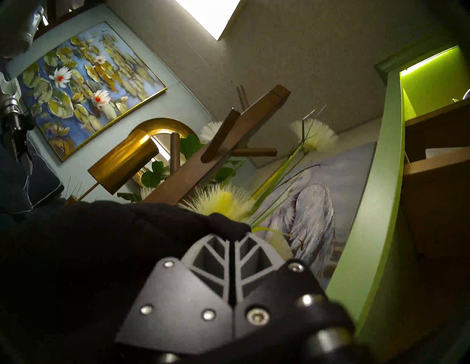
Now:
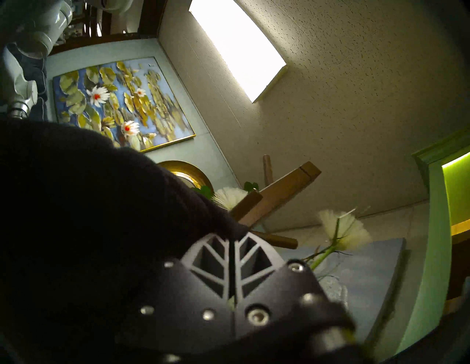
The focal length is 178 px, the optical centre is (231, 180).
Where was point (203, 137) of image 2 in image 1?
[174, 88]
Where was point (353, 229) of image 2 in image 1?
[320, 130]
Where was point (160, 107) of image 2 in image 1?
[124, 68]
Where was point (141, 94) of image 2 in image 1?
[101, 61]
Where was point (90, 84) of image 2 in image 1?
[50, 69]
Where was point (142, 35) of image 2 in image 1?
[88, 6]
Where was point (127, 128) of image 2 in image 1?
[98, 98]
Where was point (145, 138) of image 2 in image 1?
[118, 104]
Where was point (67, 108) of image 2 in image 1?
[36, 99]
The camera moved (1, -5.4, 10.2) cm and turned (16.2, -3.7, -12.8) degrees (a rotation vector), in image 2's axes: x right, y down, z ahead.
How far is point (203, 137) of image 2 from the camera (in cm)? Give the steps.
Same point in image 1: (174, 88)
Lens distortion: too large to triangulate
Depth by eye ≈ 202.9 cm
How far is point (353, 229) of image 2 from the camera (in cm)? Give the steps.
Same point in image 1: (320, 130)
Lens distortion: too large to triangulate
Depth by eye ≈ 38.2 cm
